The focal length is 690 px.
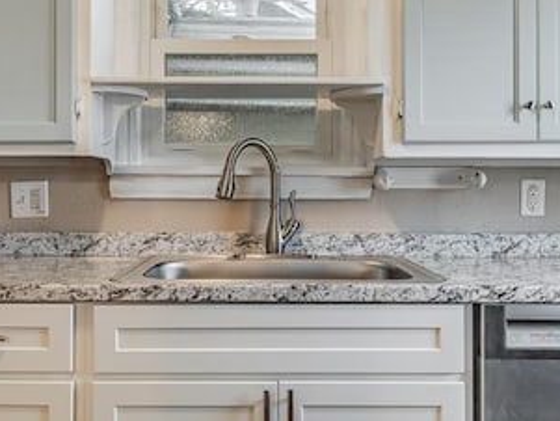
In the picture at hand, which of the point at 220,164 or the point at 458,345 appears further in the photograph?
the point at 220,164

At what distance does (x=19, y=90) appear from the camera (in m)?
1.87

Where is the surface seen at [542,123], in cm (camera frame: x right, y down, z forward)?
(71, -23, 187)

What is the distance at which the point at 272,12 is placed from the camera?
2241mm

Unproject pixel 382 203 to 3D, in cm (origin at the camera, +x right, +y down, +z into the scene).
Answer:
(33, -2, 221)

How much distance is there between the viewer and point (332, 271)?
82.2 inches

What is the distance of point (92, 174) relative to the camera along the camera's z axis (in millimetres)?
2200

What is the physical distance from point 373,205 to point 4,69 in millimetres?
1158

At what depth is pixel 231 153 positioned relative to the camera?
6.53 feet

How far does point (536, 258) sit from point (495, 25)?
75 centimetres

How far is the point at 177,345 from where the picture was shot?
1594 millimetres

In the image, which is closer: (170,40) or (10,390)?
(10,390)

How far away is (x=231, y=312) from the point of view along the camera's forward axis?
62.4 inches

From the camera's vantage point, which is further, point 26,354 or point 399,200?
point 399,200

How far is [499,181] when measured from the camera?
2.21 metres

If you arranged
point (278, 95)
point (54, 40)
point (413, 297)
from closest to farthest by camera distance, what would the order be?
1. point (413, 297)
2. point (54, 40)
3. point (278, 95)

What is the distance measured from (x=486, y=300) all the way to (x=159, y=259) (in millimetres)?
946

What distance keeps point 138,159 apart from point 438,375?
3.80ft

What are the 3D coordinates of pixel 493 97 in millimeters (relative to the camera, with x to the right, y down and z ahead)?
(580, -306, 1876)

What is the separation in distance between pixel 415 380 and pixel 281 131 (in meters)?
0.97

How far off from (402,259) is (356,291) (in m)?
0.56

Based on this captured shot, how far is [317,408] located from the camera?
1.59m

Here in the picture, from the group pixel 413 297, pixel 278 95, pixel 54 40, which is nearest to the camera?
pixel 413 297
